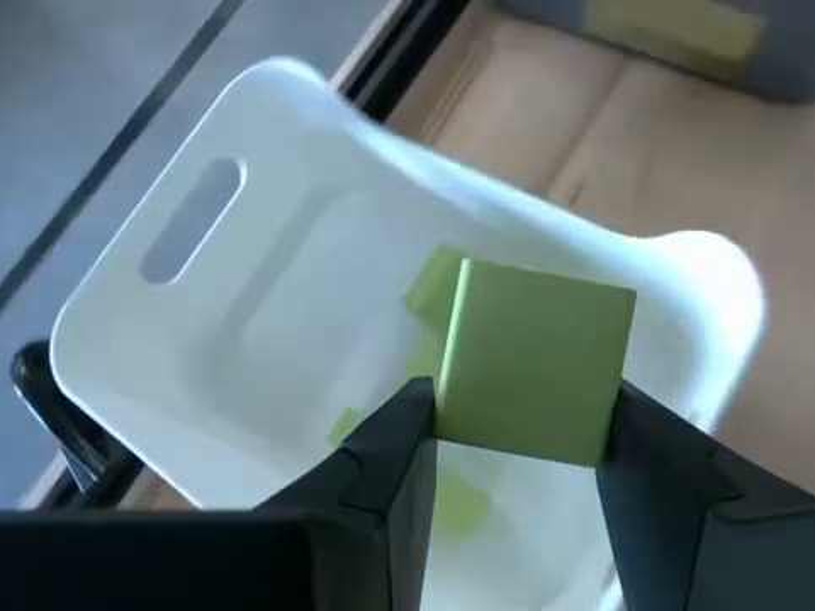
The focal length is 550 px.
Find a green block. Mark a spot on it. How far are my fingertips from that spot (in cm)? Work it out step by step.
Where the fingertips would meet: pixel (515, 406), depth: about 11.0 cm
Green block: pixel (530, 379), depth: about 9.1 cm
Ahead = object depth - fingertip depth = 9.1 - 11.0 = -1.9 cm
Right of the fingertips: about 0.1 cm
Down from the fingertips: about -0.8 cm
Straight-line distance = sqrt(ahead^2 + right^2 + down^2) = sqrt((-1.9)^2 + 0.1^2 + (-0.8)^2) = 2.1 cm
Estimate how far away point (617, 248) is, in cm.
17.9
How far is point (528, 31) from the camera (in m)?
0.28
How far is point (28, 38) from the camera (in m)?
1.52
